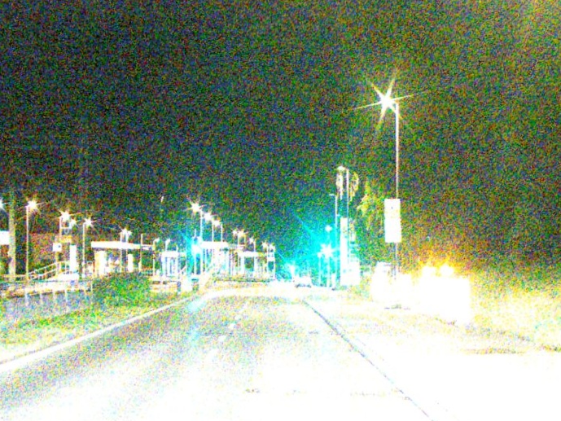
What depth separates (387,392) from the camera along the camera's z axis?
16649 mm

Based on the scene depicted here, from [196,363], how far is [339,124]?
4837 centimetres

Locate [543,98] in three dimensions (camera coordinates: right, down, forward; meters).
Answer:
(9.42, -3.82, 47.12)

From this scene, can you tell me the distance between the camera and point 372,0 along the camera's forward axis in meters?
70.2

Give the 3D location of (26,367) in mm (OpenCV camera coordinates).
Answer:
(-3818, 2251, 19740)

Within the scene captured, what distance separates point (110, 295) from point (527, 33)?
2048 cm

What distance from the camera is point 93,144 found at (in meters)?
43.6

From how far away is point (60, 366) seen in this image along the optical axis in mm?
19608

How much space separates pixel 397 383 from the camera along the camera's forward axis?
17.9 m

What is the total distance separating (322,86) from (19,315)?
42672 millimetres

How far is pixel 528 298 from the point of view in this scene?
96.8ft

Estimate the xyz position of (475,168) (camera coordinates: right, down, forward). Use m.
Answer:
(10.64, -2.17, 71.49)

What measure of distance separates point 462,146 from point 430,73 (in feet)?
13.6

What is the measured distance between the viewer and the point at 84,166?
43396 millimetres

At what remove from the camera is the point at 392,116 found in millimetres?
67689

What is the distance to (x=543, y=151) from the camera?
48.0m
